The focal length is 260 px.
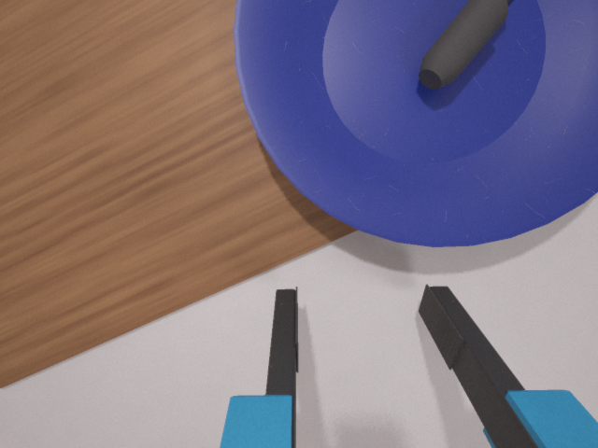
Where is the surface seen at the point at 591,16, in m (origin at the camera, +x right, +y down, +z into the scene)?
(0.146, -0.104, 0.127)

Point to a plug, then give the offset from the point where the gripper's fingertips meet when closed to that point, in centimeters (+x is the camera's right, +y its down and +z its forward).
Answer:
(462, 41), offset (4.3, -12.7, -2.0)

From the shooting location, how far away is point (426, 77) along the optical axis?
0.431 feet

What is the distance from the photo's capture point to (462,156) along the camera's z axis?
0.142 metres

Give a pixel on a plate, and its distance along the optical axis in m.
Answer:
(414, 136), 0.143 m

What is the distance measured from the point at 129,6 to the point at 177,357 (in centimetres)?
22.2

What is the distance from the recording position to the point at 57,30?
0.158m

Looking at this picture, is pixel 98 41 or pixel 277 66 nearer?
pixel 277 66

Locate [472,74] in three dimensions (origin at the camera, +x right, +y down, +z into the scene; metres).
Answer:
(0.094, -0.082, 0.139)

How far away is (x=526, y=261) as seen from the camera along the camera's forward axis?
150 mm

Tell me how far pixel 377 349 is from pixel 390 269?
0.052 m

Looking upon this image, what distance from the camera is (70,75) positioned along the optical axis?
16.0cm

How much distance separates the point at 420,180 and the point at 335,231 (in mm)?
54

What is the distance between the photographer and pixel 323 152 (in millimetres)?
139

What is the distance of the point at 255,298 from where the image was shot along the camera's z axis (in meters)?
0.163

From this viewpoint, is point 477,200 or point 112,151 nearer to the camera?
point 477,200

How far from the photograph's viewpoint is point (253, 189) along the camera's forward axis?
156 mm

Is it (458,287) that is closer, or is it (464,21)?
(464,21)

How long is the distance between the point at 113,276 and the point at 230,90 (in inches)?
5.52
